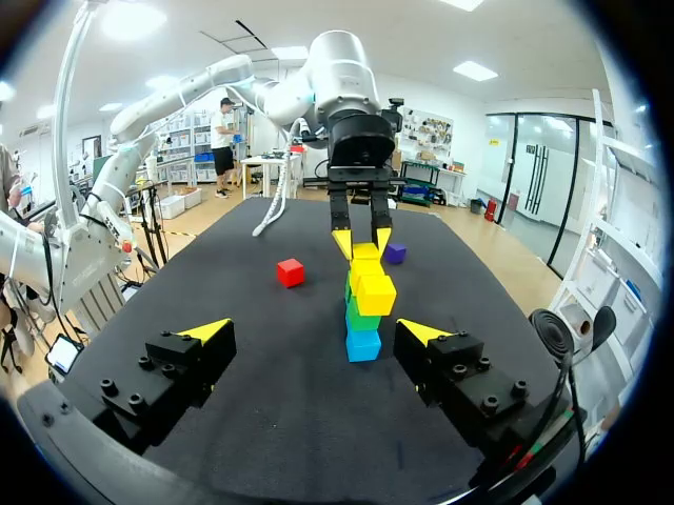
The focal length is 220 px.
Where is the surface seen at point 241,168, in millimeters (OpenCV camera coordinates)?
(-1600, -1508, 4022)

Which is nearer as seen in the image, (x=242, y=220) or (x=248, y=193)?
(x=242, y=220)

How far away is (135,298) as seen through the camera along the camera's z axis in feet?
0.83

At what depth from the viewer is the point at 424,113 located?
3.62 m

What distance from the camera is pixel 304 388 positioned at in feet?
0.61

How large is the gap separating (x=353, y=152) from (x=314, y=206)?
0.46m

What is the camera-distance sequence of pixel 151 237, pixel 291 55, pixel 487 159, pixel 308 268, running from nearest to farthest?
pixel 308 268 → pixel 151 237 → pixel 291 55 → pixel 487 159

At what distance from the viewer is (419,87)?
3384mm

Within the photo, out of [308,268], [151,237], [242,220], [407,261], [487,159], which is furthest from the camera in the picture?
[487,159]

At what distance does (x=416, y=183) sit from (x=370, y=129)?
4.11 m

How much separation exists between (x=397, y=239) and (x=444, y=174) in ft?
14.87

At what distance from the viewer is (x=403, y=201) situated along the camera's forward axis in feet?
12.57

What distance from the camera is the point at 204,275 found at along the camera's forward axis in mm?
335

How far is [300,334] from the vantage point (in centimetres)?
25.2

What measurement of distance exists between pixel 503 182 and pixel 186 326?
5067 mm

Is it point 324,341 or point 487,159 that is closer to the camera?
point 324,341

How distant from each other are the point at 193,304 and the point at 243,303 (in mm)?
77

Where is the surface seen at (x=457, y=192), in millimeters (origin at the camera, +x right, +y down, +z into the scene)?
(2944, -1162, 4134)

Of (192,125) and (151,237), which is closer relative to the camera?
(151,237)

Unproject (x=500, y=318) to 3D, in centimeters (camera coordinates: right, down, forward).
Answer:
(29.7, 12.3, 26.8)

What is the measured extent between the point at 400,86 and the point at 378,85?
1.514ft

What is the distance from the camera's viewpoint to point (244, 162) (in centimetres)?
217.9

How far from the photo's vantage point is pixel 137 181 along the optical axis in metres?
1.07
